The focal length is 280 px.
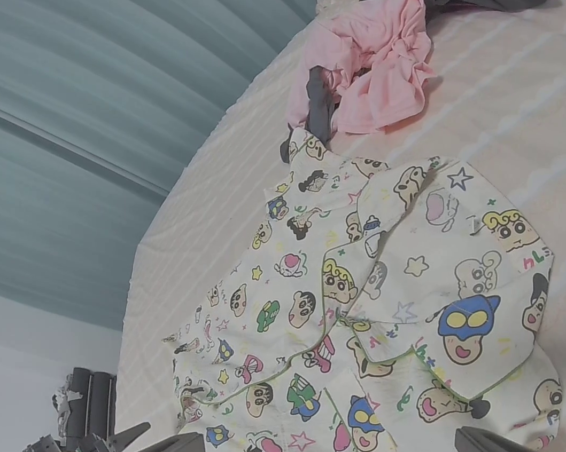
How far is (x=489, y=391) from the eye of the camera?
0.14 m

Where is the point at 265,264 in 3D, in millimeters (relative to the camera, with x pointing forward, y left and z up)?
(427, 28, -59)

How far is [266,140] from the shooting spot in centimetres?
67.6

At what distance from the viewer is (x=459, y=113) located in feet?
0.93

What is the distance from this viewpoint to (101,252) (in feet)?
6.07

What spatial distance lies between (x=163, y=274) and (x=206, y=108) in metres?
0.99

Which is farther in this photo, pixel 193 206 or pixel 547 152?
pixel 193 206

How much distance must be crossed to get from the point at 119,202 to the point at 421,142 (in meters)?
1.82

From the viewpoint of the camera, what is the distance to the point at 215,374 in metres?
0.38

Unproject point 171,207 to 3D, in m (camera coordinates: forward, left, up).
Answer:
(1.209, 0.487, 0.092)

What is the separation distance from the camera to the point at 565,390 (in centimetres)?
10.0

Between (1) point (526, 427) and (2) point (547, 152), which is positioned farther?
(2) point (547, 152)

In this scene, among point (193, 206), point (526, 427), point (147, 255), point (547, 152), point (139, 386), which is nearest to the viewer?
point (526, 427)

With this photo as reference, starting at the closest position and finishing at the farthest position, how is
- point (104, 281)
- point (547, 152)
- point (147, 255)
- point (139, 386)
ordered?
point (547, 152), point (139, 386), point (147, 255), point (104, 281)

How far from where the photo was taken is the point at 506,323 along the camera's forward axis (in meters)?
0.14

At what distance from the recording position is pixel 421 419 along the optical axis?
5.53 inches

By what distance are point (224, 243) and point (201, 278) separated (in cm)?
10.1

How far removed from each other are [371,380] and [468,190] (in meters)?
0.20

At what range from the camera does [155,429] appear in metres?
0.50

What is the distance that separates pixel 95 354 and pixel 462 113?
289.9cm

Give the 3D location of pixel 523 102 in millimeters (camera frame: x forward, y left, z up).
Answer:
(226, -243, 149)

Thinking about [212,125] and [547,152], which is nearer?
[547,152]

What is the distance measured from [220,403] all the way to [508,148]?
0.47 meters
